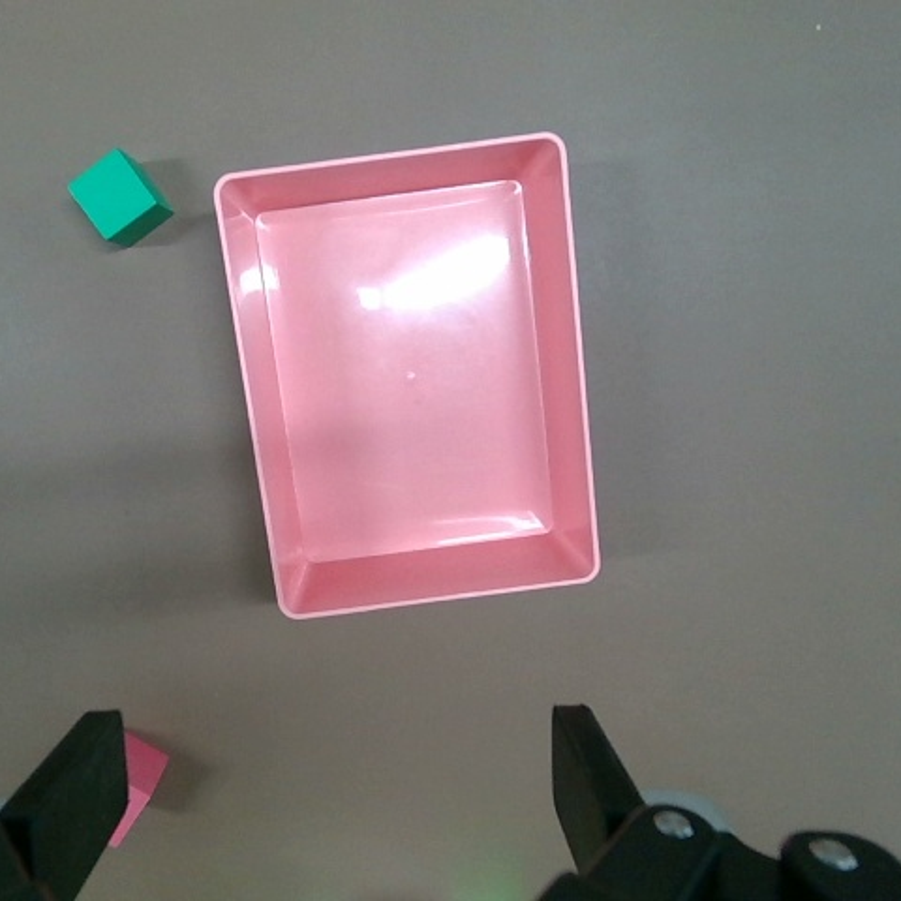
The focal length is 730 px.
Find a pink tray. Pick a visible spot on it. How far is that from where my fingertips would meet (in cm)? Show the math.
Where the fingertips would meet: at (339, 718), depth ≈ 16.4 cm
Pink tray: at (571, 376), depth ≈ 52.8 cm
Forward = object depth - fingertip depth = 52.8 - 16.4 = 36.4 cm
Right of the fingertips ≈ 14.5 cm
Down from the fingertips ≈ -11.6 cm
Straight-line distance = sqrt(forward^2 + right^2 + down^2) = sqrt(36.4^2 + 14.5^2 + (-11.6)^2) = 40.9 cm
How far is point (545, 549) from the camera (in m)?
0.603
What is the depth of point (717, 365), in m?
0.609
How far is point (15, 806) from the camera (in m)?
0.115
